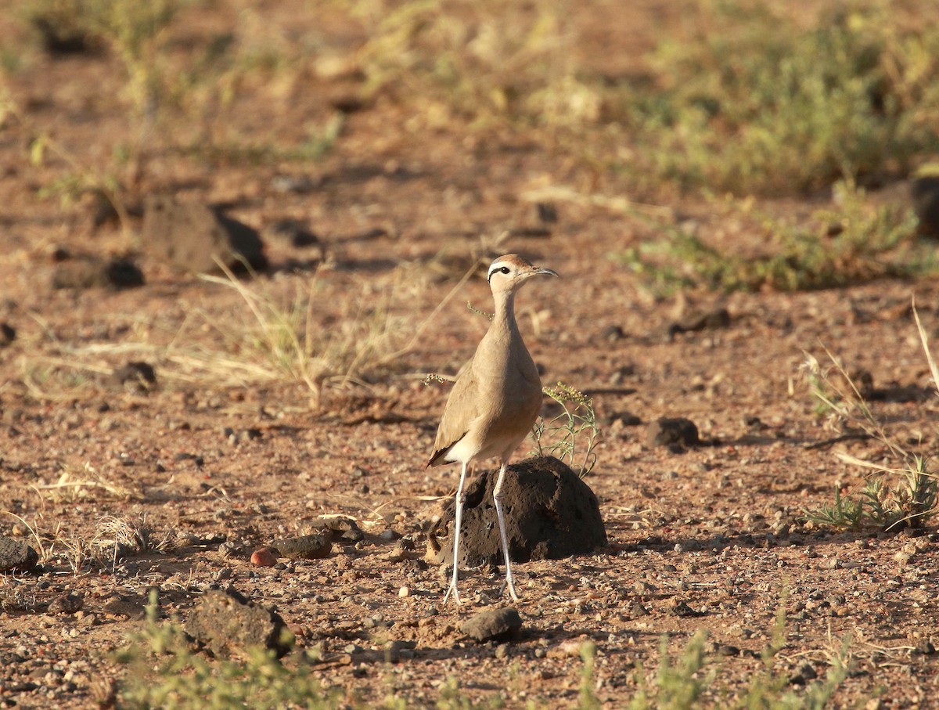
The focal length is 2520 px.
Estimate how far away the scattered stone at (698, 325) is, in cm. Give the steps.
Edge pixels: (665, 331), (730, 316)
True size ≈ 39.1 cm
Size in the image = √((730 − 665)² + (331 − 316)²) = 67 px
Depth = focal length × true size ÷ size in the image = 2520 × 39.1 ÷ 67 = 1470.6 cm
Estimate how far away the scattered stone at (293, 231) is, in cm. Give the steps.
Edge pixels: (267, 229), (319, 241)
True size ≈ 37.2 cm
Size in the image = √((319 − 267)² + (241 − 229)²) = 53 px
Depth = focal length × true size ÷ size in the image = 2520 × 37.2 ÷ 53 = 1768.8 cm
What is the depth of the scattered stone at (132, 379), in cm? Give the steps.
Edge pixels: (112, 377), (156, 377)
True size ≈ 22.9 cm
Size in the image = 156 − 112 = 44 px
Depth = focal length × true size ÷ size in the image = 2520 × 22.9 ÷ 44 = 1311.5 cm
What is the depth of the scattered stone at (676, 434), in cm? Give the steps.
Edge pixels: (646, 434), (699, 434)
True size ≈ 24.2 cm
Size in the image = 699 − 646 = 53 px
Depth = focal length × true size ÷ size in the image = 2520 × 24.2 ÷ 53 = 1150.6 cm
